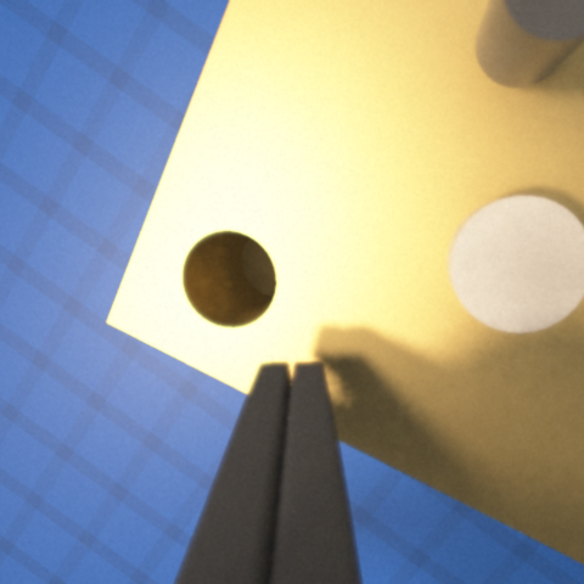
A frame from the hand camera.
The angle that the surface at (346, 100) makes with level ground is 0 degrees.
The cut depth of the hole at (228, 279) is 4 cm.
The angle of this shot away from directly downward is 16 degrees.
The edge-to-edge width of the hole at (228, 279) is 2 cm.
